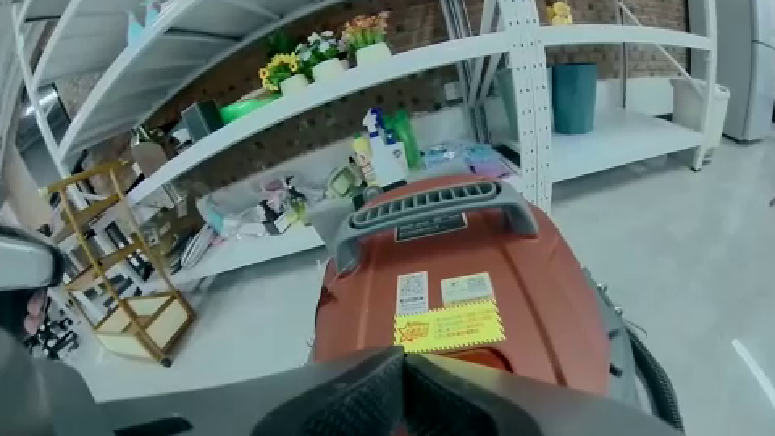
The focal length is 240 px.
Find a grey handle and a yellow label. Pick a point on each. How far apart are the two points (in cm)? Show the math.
Grey handle: pixel (481, 196), depth ≈ 15.0 cm
Yellow label: pixel (470, 325), depth ≈ 13.0 cm
Gap in the image plane ≈ 7.6 cm
Depth gap = 15.0 - 13.0 = 2.0 cm
Straight-line distance = √(gap in the image plane² + depth gap²) = √(7.6² + 2.0²) = 7.9 cm
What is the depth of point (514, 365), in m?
0.106
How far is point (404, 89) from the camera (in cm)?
112.3
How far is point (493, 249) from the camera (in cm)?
16.4
